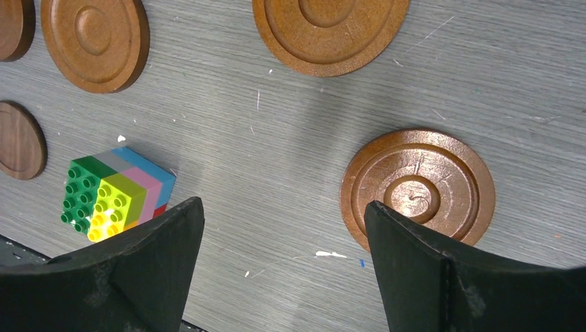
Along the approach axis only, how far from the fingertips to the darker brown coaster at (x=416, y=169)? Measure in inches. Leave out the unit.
2
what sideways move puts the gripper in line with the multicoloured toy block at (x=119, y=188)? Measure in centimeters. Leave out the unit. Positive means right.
-14
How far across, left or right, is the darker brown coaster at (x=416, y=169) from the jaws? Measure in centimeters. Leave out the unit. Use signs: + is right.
+10
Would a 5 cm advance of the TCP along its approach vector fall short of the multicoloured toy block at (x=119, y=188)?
yes
